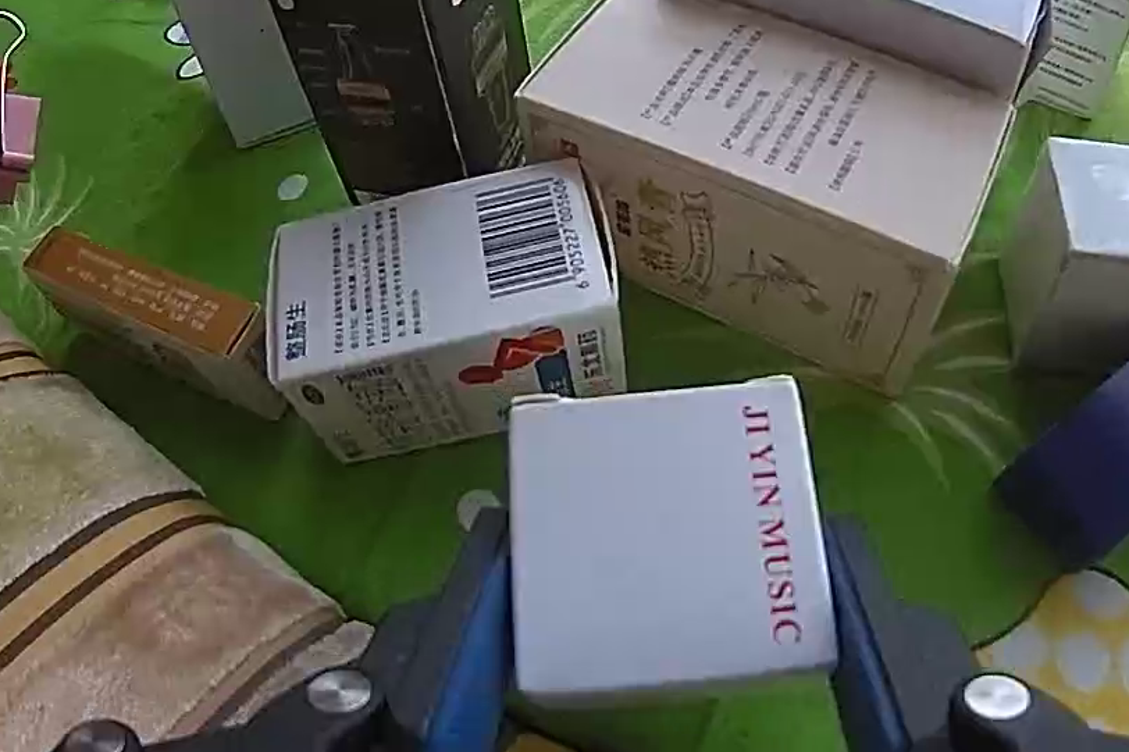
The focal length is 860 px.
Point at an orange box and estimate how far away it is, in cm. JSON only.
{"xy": [145, 300], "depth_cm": 16.8}
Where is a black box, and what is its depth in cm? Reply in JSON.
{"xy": [395, 54], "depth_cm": 15.7}
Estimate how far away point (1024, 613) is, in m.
0.161
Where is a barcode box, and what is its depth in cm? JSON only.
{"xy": [449, 307], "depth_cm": 15.6}
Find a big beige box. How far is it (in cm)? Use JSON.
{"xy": [758, 168], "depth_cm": 15.9}
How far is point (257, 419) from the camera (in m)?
0.186
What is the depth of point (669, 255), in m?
0.187
